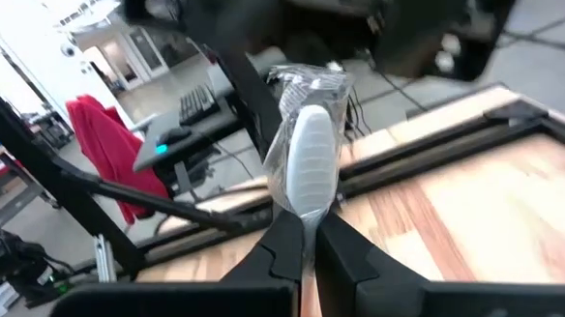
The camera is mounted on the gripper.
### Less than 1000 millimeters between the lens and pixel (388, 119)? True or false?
false

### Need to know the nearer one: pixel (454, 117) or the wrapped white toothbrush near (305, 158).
the wrapped white toothbrush near (305, 158)

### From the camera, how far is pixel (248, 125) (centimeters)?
about 96.4 centimeters

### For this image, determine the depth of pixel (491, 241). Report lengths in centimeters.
about 36.3 centimeters

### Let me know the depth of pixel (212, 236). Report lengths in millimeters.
about 574 millimeters

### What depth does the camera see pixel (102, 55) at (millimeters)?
about 4298 millimeters

